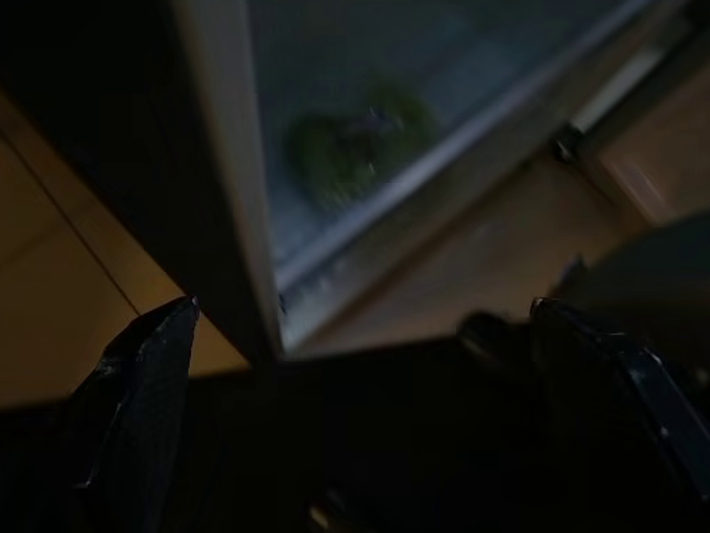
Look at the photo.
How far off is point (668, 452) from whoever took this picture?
about 7.2 centimeters
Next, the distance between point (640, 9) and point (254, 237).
about 49.4 centimeters
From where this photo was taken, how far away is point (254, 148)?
about 16.1 centimeters
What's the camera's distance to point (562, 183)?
about 84.1 centimeters
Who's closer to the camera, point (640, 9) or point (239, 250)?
point (239, 250)
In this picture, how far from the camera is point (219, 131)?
about 13.5 centimeters
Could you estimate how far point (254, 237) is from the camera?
about 21.2 centimeters
